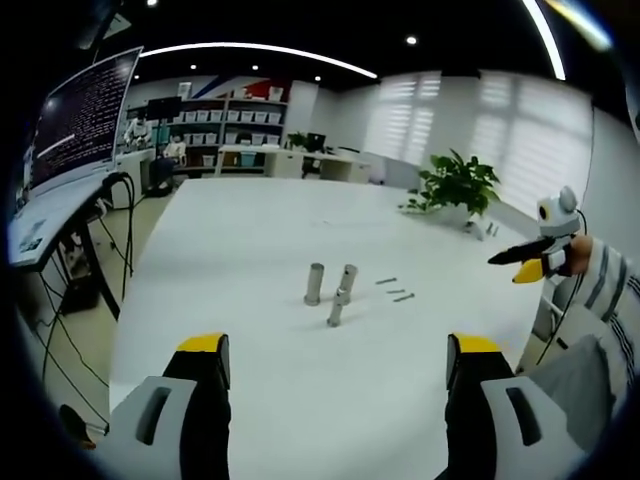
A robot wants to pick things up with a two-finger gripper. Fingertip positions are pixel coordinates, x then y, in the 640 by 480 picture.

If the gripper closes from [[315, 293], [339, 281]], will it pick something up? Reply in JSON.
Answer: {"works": false, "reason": "blocked"}

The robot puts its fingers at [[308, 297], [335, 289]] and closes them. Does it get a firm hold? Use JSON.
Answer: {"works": false, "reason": "slips"}

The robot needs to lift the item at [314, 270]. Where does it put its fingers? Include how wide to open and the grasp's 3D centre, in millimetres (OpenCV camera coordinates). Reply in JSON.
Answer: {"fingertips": [[304, 271], [325, 297]], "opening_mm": 63, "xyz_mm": [-29, 57, 304]}

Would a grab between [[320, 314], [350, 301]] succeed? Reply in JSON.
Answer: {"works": true}

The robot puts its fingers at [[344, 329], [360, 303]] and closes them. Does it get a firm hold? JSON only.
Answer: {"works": false, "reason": "misses"}

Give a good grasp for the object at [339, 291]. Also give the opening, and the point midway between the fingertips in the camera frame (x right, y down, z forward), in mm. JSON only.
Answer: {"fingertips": [[324, 304], [349, 311]], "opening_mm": 35, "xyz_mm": [3, 83, 272]}

